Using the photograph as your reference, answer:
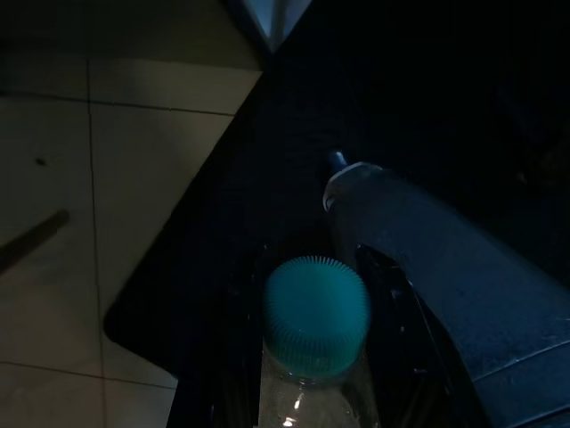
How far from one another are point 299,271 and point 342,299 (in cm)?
1.3

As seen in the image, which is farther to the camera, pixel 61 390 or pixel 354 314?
pixel 61 390

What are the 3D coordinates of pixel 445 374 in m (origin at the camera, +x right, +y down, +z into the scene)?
(0.030, 0.030, 0.065)

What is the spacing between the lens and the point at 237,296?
0.084 meters

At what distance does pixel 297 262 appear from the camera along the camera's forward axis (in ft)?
0.311

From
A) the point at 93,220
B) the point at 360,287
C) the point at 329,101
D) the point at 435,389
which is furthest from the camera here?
the point at 93,220

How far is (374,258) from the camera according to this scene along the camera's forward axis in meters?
0.096

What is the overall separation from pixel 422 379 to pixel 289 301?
33 mm

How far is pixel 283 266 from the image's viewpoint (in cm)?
9.5

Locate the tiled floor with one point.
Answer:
[99,178]

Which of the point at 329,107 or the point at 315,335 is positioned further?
the point at 329,107

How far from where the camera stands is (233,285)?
0.287ft

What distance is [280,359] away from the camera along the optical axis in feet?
0.279

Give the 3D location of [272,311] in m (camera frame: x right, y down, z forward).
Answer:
(-0.003, 0.023, 0.085)

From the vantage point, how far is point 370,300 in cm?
9.0

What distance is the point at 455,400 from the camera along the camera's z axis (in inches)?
2.43

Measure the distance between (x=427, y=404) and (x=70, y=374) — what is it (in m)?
0.965

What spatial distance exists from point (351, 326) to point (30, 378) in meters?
1.025

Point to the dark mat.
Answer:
(223, 223)
